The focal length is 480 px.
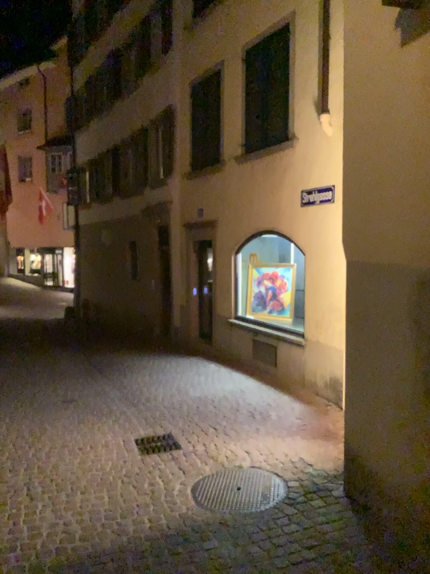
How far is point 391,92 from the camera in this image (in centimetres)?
284

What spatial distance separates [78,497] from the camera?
351 centimetres

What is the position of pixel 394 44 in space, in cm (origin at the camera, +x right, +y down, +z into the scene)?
(106, -139, 282)

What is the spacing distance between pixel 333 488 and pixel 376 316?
1.37 m

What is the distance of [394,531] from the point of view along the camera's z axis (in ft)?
9.45

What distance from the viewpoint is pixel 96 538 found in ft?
9.80

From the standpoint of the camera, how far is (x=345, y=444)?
137 inches

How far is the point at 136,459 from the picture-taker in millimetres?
4227

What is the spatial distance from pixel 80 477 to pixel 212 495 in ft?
3.65

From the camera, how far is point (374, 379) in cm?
314

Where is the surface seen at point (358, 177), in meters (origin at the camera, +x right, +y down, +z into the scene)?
(0.98, -0.70, 3.24)

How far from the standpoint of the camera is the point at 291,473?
386 cm

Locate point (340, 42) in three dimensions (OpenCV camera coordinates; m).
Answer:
(0.89, -1.68, 3.39)

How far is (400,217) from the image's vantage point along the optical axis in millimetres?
2828

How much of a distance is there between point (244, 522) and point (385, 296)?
1.74m

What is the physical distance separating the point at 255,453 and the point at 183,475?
748 millimetres
